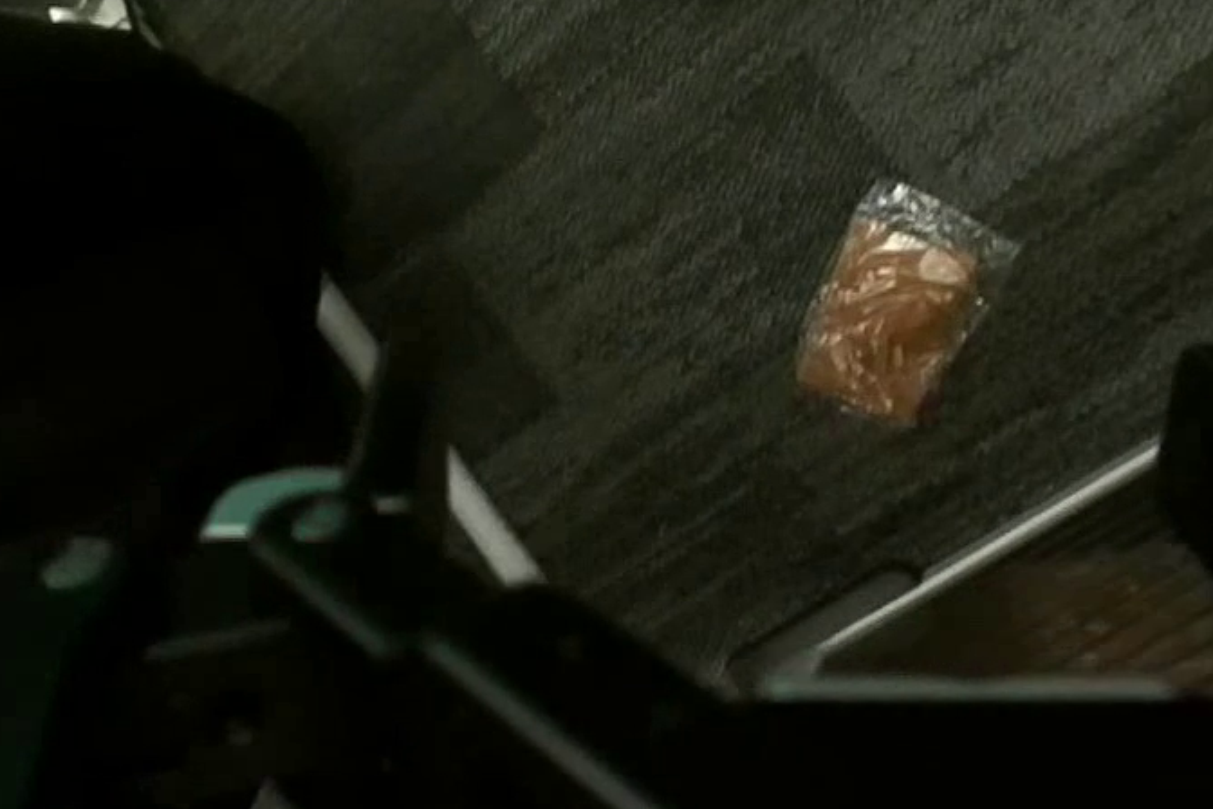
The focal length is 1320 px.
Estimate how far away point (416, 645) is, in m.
0.092
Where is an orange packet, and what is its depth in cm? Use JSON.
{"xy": [899, 309], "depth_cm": 108.5}
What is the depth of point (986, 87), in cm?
103.2
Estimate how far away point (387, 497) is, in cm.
12.2
